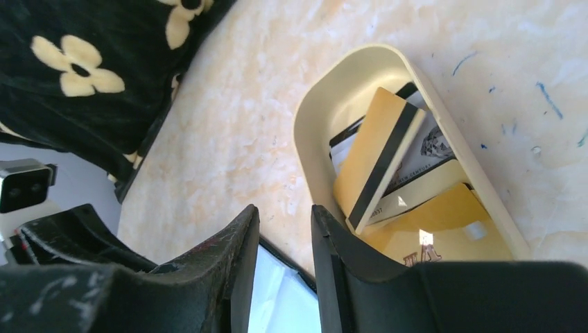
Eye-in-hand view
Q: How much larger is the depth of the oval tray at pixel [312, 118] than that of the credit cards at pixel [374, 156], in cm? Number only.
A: 5.6
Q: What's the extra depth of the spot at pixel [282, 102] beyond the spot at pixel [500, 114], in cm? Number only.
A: 14.7
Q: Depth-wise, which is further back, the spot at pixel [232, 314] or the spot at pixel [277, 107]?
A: spot at pixel [277, 107]
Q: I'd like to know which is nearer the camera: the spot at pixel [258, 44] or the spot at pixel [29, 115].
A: spot at pixel [258, 44]
